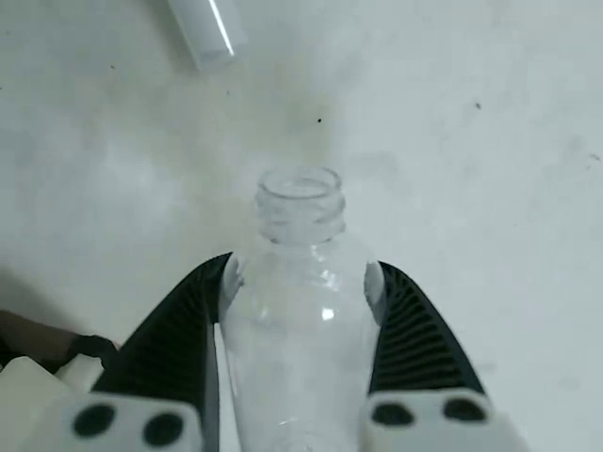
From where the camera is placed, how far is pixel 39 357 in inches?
8.15

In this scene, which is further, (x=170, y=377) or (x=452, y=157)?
(x=452, y=157)

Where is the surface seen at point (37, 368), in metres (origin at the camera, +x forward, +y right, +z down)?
(0.194, -0.125, 0.065)

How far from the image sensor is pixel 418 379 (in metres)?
0.086

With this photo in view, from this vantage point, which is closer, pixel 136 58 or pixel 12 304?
pixel 136 58

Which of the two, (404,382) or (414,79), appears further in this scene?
(414,79)

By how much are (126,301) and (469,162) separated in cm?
15.5

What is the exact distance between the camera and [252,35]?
0.463 ft

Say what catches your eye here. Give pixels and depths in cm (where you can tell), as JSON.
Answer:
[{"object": "white table", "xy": [471, 141], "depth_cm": 15.0}, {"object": "uncapped clear bottle", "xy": [300, 367]}]

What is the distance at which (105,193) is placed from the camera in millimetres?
170

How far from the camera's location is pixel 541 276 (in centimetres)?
16.9

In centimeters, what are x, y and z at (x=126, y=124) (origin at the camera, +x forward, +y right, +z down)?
(15.7, -6.8, -3.8)

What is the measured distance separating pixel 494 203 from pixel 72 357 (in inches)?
7.76

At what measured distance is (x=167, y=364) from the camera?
89 millimetres

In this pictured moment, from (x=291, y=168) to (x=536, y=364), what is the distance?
0.139 metres

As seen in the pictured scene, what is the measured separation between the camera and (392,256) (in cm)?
17.1

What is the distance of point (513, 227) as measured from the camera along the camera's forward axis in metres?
0.162

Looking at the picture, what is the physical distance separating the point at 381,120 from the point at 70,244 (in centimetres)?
13.8
